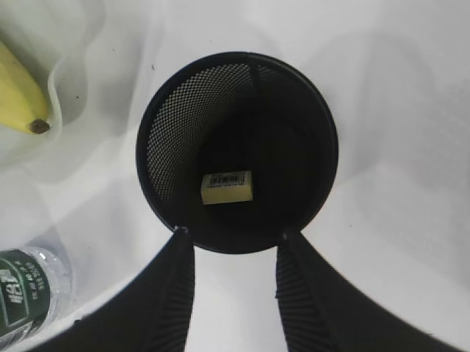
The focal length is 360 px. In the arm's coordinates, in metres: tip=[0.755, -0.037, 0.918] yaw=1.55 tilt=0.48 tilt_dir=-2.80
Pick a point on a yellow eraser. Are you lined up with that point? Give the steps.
Yellow eraser: pixel (228, 187)
Where the gripper would land: (262, 203)
Error right in the picture ≈ -0.019 m
Error up in the picture ≈ 0.012 m
Picture right, in the arm's axes = (cos(yaw), sin(yaw)) = (cos(1.55), sin(1.55)) = (0.021, 1.000)
Picture up, in the arm's axes = (-sin(yaw), cos(yaw)) = (-1.000, 0.021)
Move = error right · picture right + error up · picture up = -0.019 · (0.021, 1.000) + 0.012 · (-1.000, 0.021) = (-0.012, -0.019) m
New position = tip + move = (0.755, -0.037) + (-0.012, -0.019) = (0.743, -0.056) m
Distance to move = √((-0.012)² + (-0.019)²) = 0.022 m
Lined up (within 0.02 m)? 0.022 ≥ 0.02, so no
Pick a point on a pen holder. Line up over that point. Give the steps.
Pen holder: pixel (158, 121)
Where the gripper would land: (262, 203)
Error right in the picture ≈ -0.038 m
Error up in the picture ≈ 0.044 m
Picture right, in the arm's axes = (cos(yaw), sin(yaw)) = (cos(1.55), sin(1.55)) = (0.021, 1.000)
Picture up, in the arm's axes = (-sin(yaw), cos(yaw)) = (-1.000, 0.021)
Move = error right · picture right + error up · picture up = -0.038 · (0.021, 1.000) + 0.044 · (-1.000, 0.021) = (-0.045, -0.037) m
New position = tip + move = (0.755, -0.037) + (-0.045, -0.037) = (0.710, -0.074) m
Distance to move = √((-0.045)² + (-0.037)²) = 0.058 m
Lined up before moving (within 0.02 m)? 0.058 ≥ 0.02, so no
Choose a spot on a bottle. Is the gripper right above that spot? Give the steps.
Bottle: pixel (26, 294)
Where the gripper would land: (262, 203)
Error right in the picture ≈ -0.134 m
Error up in the picture ≈ -0.050 m
Picture right, in the arm's axes = (cos(yaw), sin(yaw)) = (cos(1.55), sin(1.55)) = (0.021, 1.000)
Picture up, in the arm's axes = (-sin(yaw), cos(yaw)) = (-1.000, 0.021)
Move = error right · picture right + error up · picture up = -0.134 · (0.021, 1.000) + (-0.050) · (-1.000, 0.021) = (0.047, -0.135) m
New position = tip + move = (0.755, -0.037) + (0.047, -0.135) = (0.802, -0.172) m
Distance to move = √(0.047² + (-0.135)²) = 0.143 m
Lined up (within 0.02 m)? 0.143 ≥ 0.02, so no
